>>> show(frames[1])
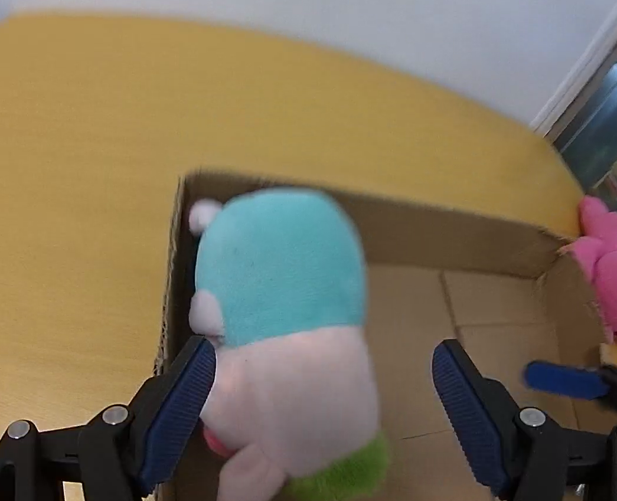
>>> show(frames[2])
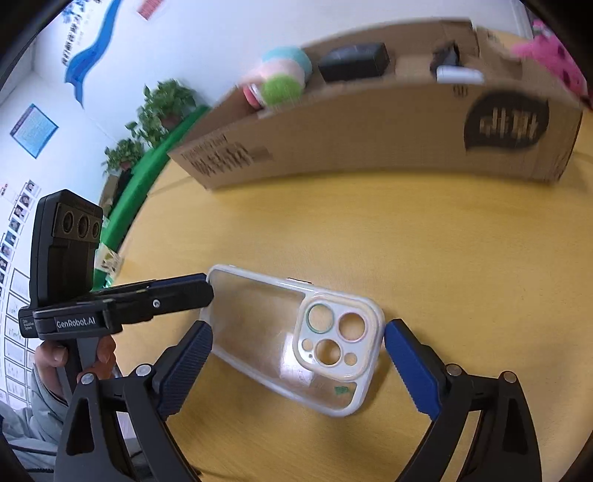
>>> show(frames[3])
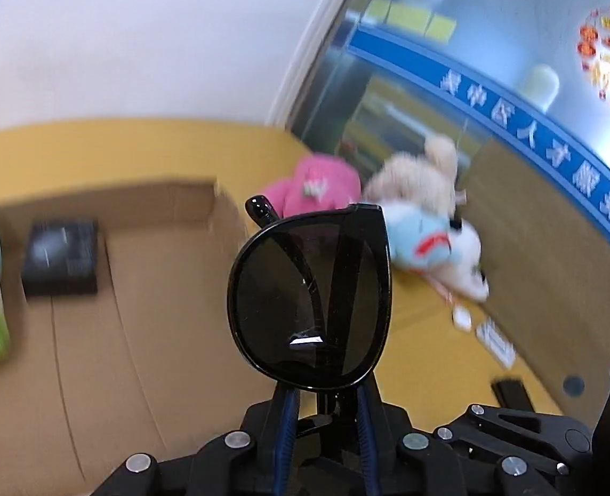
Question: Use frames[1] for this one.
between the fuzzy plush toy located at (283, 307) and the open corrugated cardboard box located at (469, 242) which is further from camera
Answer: the open corrugated cardboard box

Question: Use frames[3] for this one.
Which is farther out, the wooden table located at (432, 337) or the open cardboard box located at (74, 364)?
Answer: the wooden table

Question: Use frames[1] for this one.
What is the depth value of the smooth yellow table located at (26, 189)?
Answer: around 26.5 centimeters

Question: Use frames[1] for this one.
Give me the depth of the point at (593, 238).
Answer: around 44.8 centimeters

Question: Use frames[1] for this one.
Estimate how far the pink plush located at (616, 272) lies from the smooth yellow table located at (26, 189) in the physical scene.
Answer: around 72.9 centimeters

